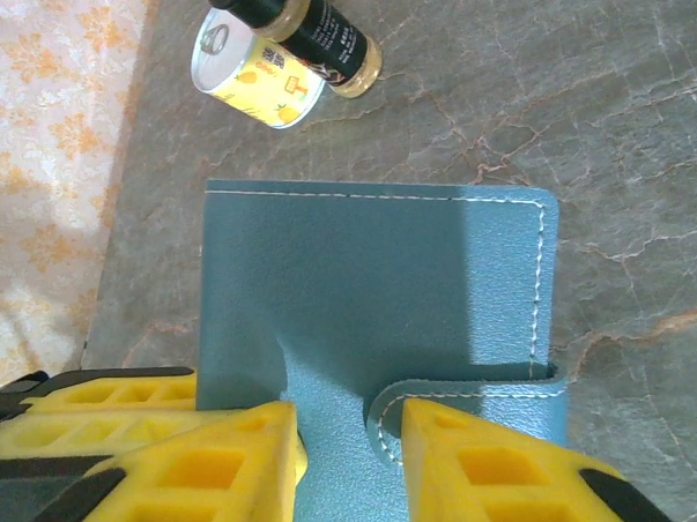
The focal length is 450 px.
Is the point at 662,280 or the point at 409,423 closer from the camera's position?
the point at 409,423

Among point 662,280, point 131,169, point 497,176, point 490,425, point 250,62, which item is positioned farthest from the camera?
point 131,169

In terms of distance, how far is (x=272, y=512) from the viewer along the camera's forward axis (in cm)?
7.1

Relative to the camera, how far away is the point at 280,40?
0.790 feet

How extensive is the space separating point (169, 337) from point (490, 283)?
1.157 feet

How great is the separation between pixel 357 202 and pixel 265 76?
22.4 cm

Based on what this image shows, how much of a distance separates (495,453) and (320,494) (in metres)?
0.05

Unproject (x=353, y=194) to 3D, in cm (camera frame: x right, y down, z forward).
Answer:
(0.1, -1.4, 9.5)

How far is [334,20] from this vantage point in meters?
0.25

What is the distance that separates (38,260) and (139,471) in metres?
0.58

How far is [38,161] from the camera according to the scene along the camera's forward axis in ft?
1.73

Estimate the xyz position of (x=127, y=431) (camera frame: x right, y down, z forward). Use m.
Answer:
(-0.047, 0.037, 0.097)

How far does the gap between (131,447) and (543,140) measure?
20.0 cm

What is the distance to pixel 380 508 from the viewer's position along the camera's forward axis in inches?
3.97

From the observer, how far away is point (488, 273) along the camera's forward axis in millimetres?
95

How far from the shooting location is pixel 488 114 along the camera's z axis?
0.745ft

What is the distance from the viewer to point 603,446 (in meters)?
0.17

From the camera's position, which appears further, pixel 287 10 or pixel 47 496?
pixel 287 10

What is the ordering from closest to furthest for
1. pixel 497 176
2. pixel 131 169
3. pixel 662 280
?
pixel 662 280 < pixel 497 176 < pixel 131 169

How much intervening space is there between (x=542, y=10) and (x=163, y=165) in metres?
0.37

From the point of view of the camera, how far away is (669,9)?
182mm

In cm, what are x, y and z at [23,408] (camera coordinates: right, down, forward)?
(-7.8, 3.6, 10.9)

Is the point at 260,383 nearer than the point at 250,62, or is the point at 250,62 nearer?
the point at 260,383
